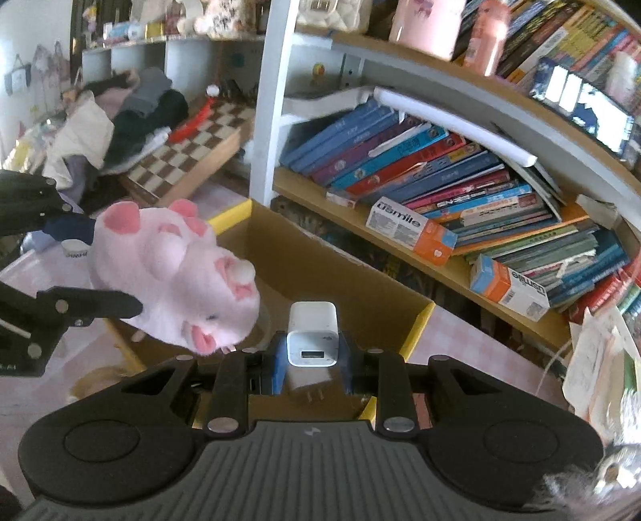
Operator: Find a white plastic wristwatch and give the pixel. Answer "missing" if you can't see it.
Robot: missing
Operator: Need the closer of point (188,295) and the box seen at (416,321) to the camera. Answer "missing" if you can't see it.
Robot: Closer: point (188,295)
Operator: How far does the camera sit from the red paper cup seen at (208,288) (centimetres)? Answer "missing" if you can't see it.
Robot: missing
